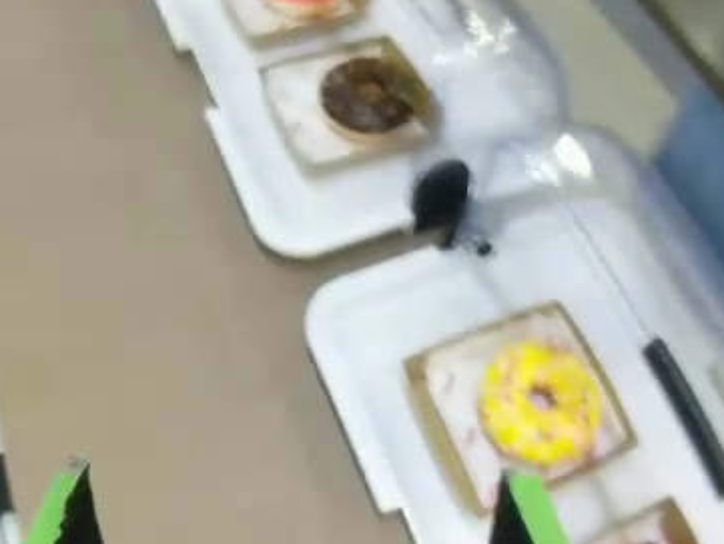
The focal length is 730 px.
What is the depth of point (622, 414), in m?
0.490
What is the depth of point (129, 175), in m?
0.664
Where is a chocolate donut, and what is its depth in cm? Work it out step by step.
Position in the image: (370, 95)
Edge pixels: (321, 96), (422, 96)
Size in the image = 422 - 321 = 101 px
Real size ≈ 9.4 cm
Distance = focal length * real size / size in the image = 730 * 9.4 / 101 = 67.9 cm
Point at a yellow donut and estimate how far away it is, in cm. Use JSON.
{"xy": [540, 396], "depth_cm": 50.1}
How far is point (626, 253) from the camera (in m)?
0.377
